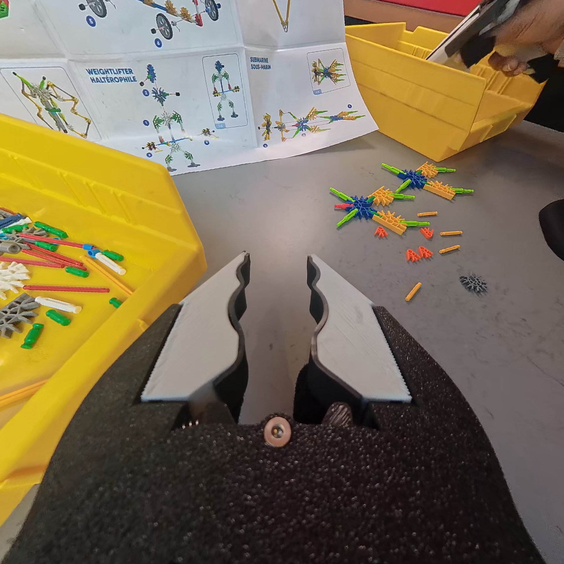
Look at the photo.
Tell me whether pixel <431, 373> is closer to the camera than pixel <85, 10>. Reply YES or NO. YES
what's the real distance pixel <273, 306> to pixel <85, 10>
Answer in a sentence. I get 32.1 cm.
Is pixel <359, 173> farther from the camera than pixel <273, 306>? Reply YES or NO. YES
